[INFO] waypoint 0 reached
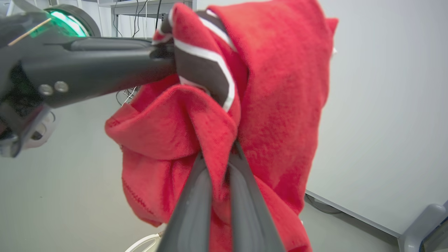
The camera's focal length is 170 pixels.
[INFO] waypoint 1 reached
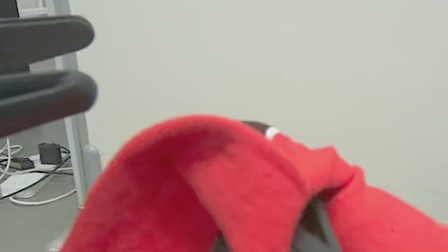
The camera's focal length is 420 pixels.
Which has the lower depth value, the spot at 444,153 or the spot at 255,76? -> the spot at 444,153
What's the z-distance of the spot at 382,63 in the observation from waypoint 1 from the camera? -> 23.7 in
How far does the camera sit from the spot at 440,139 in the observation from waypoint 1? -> 23.4 in
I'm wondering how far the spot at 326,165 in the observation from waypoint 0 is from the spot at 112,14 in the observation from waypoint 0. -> 73.9 in
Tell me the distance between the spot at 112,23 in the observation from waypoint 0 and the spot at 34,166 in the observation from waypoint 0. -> 50.8 in
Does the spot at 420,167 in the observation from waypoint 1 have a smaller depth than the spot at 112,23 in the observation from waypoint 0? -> yep
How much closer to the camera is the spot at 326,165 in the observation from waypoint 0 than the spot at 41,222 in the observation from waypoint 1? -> 20.3 in
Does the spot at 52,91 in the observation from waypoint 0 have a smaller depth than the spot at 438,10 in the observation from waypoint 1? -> yep
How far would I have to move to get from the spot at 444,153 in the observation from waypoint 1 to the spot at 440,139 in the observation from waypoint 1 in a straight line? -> 0.9 in
